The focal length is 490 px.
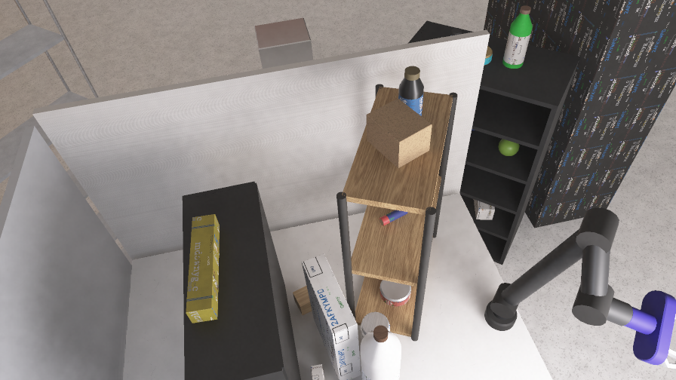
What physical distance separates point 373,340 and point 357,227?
1.889ft

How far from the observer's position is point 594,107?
1.751m

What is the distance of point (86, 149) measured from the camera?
1.208m

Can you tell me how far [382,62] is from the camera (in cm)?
119.9

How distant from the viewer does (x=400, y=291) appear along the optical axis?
4.393ft

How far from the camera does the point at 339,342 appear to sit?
106.0 cm

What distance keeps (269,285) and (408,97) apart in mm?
456

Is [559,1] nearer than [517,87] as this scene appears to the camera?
No

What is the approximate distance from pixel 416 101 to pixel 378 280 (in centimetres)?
60.2

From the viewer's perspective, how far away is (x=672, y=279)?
6.777ft

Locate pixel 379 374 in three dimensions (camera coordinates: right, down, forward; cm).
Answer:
(8.7, 39.0, 104.4)

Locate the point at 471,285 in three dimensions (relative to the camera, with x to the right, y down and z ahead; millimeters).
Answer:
(376, 270, 1394)

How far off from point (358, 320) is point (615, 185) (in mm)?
1464

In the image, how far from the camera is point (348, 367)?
117.8 centimetres

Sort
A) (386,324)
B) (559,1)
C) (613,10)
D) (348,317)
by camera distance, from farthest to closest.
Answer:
(559,1) → (613,10) → (386,324) → (348,317)

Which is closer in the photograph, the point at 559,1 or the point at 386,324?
the point at 386,324

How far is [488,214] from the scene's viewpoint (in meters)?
2.064
